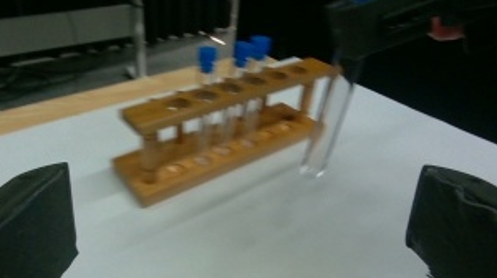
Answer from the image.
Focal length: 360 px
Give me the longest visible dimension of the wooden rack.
23.6 centimeters
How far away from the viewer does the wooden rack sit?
34.9 centimeters
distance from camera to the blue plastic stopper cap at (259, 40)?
33.6 centimeters
